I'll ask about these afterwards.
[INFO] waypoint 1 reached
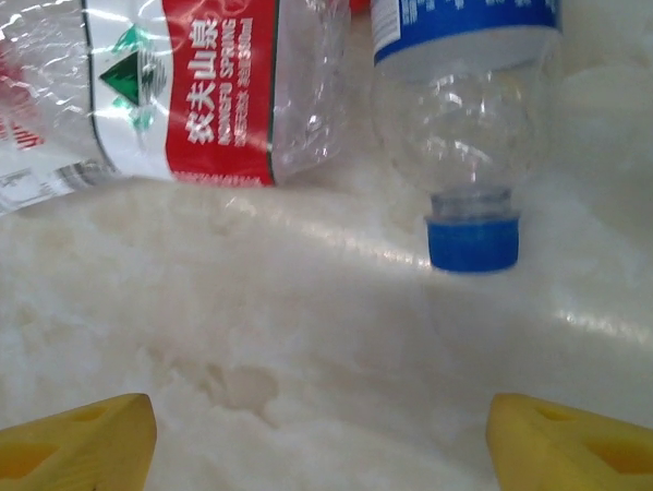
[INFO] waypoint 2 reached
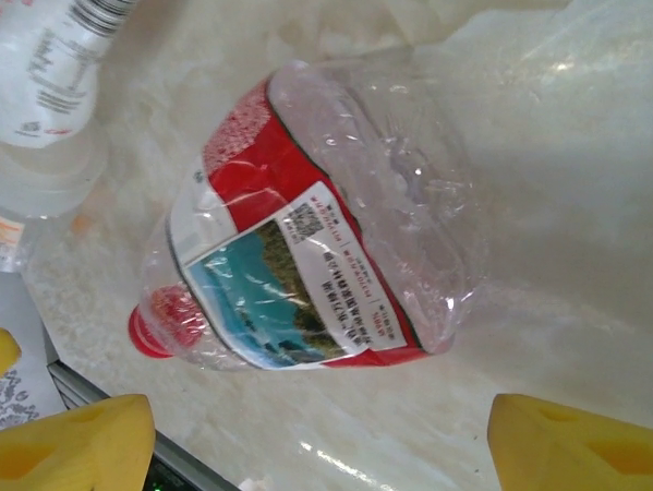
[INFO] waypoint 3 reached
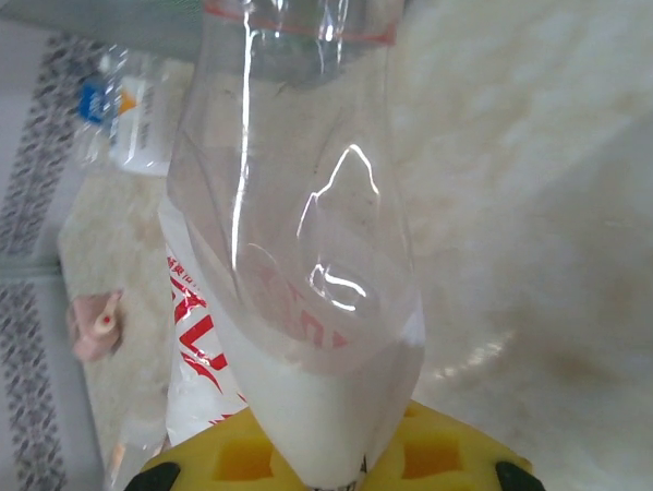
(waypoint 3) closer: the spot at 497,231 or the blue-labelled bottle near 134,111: The spot at 497,231.
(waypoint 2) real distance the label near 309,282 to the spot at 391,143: 0.05 m.
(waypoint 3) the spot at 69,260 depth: 0.81 m.
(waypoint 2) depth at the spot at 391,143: 0.12 m.
